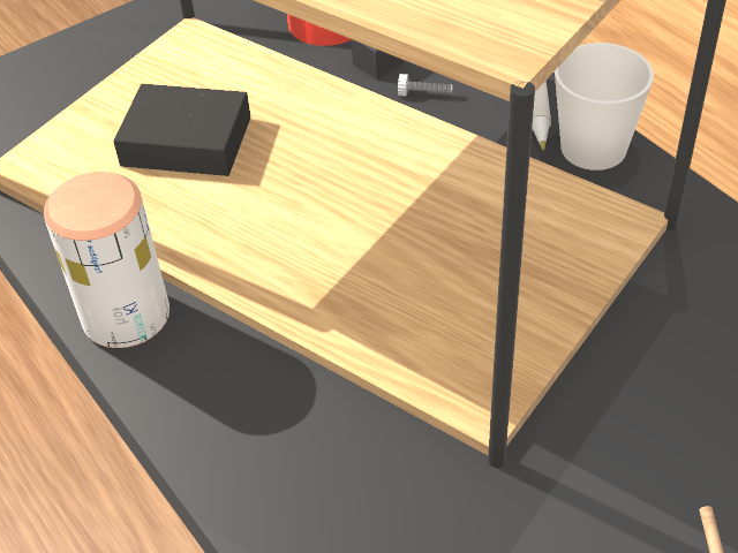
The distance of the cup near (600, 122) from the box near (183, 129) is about 0.338 meters.
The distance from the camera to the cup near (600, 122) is 0.916 meters.
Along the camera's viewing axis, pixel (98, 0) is 2.518 meters out.
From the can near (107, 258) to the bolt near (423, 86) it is 0.368 meters.
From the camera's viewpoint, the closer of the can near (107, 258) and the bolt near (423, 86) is the can.
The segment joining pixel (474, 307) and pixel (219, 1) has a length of 0.474 meters.
